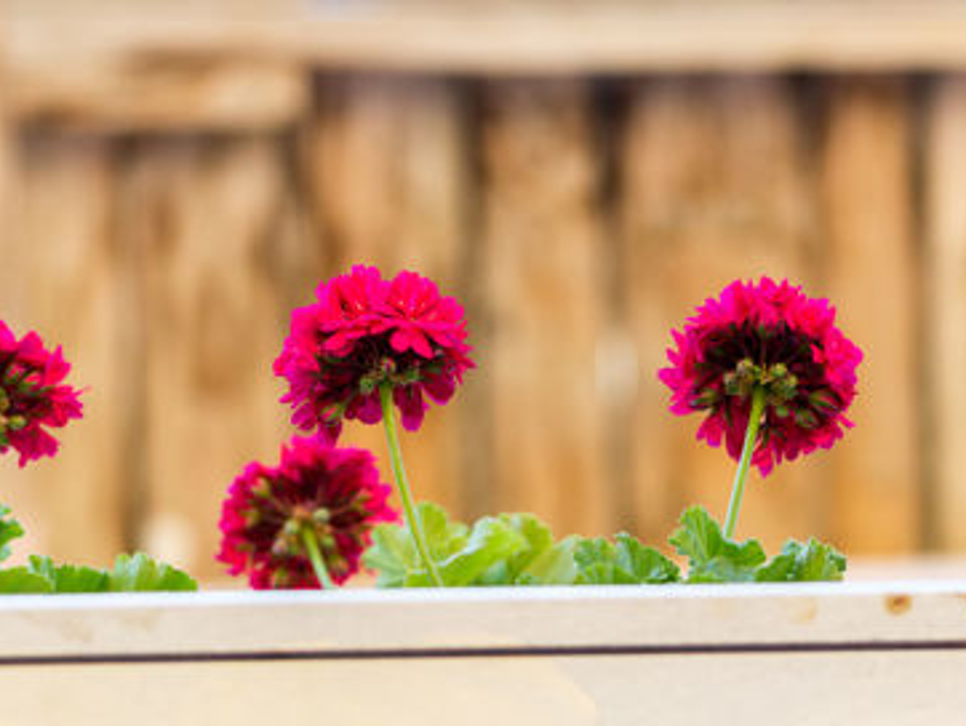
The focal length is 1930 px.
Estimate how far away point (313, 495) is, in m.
0.81
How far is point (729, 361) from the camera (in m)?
0.79
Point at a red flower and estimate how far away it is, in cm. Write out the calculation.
Pixel: (767, 361)
Endpoints: (673, 332), (847, 404)
Span in pixels = √((847 - 673)² + (404 - 332)²) = 188 px
Physical span ≈ 7.5 cm
Distance from the camera = focal length × physical span / span in pixels = 1930 × 7.5 / 188 = 77.0 cm
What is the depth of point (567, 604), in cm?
72.2
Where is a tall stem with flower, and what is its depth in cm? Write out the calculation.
Pixel: (374, 364)
Endpoints: (358, 265), (433, 583)
Span in pixels = √((433 - 358)² + (583 - 265)²) = 327 px
Physical span ≈ 12.8 cm
Distance from the camera = focal length × physical span / span in pixels = 1930 × 12.8 / 327 = 75.5 cm
